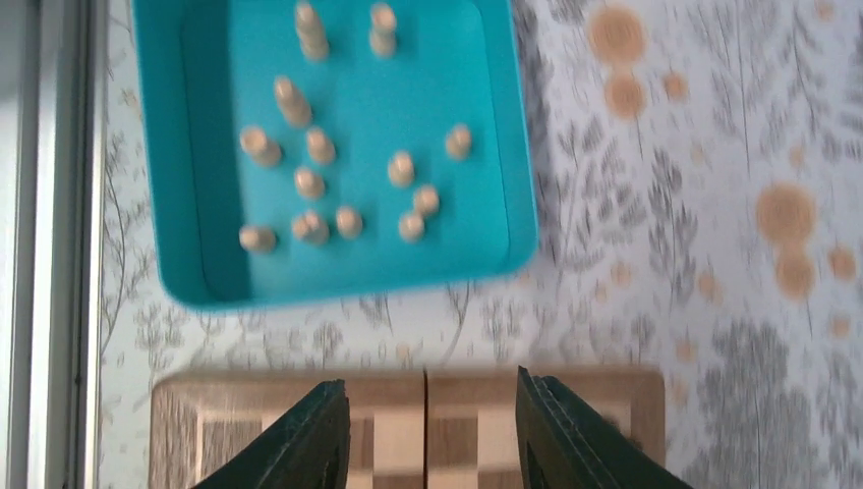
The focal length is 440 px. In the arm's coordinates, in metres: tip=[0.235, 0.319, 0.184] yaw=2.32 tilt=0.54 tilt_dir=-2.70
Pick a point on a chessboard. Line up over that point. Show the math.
Chessboard: at (433, 420)
Going straight down, the gripper lands at: (396, 324)
Error right in the image ~ 0.019 m
Error up in the image ~ -0.052 m
Image right, in the arm's axes = (cos(yaw), sin(yaw)) = (cos(2.32), sin(2.32)) = (-0.681, 0.732)
Image up, in the arm's axes = (-sin(yaw), cos(yaw)) = (-0.732, -0.681)
Move = error right * image right + error up * image up = 0.019 * (-0.681, 0.732) + (-0.052) * (-0.732, -0.681) = (0.025, 0.049) m
New position = tip + move = (0.235, 0.319) + (0.025, 0.049) = (0.260, 0.368) m
Distance to move = sqrt(0.025**2 + 0.049**2) = 0.055 m
Lined up before the move (within 0.02 m)? 0.055 >= 0.02, so no
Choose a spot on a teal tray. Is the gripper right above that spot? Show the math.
Teal tray: at (217, 45)
Going straight down, the gripper lands at: (396, 324)
Error right in the image ~ -0.107 m
Error up in the image ~ 0.167 m
Image right, in the arm's axes = (cos(yaw), sin(yaw)) = (cos(2.32), sin(2.32)) = (-0.681, 0.732)
Image up, in the arm's axes = (-sin(yaw), cos(yaw)) = (-0.732, -0.681)
Move = error right * image right + error up * image up = -0.107 * (-0.681, 0.732) + 0.167 * (-0.732, -0.681) = (-0.049, -0.192) m
New position = tip + move = (0.235, 0.319) + (-0.049, -0.192) = (0.186, 0.127) m
Distance to move = sqrt((-0.049)**2 + (-0.192)**2) = 0.198 m
Lined up (within 0.02 m)? 0.198 >= 0.02, so no
